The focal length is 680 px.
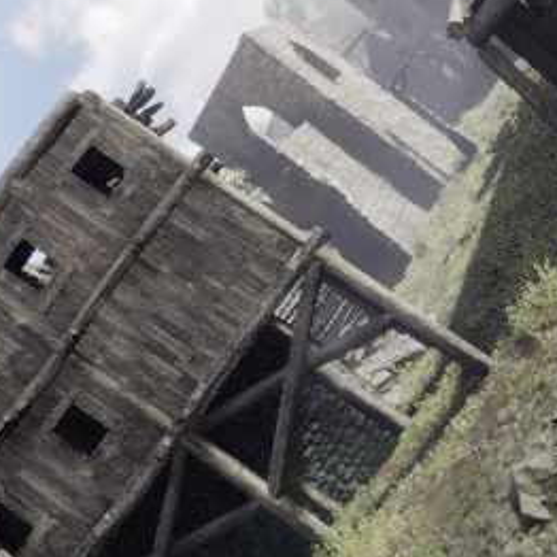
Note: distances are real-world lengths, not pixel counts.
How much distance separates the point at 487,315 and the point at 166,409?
7.68 meters

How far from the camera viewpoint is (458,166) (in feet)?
105

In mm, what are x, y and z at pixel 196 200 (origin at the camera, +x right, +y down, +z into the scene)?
(-1651, -1591, 14004)

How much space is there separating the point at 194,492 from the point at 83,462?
3.14 meters

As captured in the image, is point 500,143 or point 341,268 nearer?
point 341,268

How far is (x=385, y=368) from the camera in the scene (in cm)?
1951

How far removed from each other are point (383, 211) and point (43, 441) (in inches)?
716

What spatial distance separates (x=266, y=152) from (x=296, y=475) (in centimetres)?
1979

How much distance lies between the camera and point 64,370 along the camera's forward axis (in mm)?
13977

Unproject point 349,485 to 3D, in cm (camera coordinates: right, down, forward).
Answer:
(170, 489, 1603)

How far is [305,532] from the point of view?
542 inches

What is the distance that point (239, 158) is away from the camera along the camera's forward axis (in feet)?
109

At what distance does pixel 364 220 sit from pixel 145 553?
1550cm

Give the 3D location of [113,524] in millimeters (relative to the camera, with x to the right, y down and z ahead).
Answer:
(-3254, 4886, 13768)

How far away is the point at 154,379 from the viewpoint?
13867mm

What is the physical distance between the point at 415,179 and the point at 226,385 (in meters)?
18.1

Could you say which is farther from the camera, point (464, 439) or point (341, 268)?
point (341, 268)

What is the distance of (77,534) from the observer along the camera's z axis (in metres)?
13.9

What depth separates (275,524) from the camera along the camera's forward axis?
1606 cm

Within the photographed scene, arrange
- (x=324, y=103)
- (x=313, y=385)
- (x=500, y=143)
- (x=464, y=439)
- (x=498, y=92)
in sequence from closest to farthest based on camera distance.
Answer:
(x=464, y=439), (x=313, y=385), (x=500, y=143), (x=324, y=103), (x=498, y=92)

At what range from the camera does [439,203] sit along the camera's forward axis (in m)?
30.3

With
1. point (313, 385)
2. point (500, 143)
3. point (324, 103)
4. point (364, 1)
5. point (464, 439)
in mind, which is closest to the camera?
point (464, 439)

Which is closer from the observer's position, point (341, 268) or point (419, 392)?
point (341, 268)
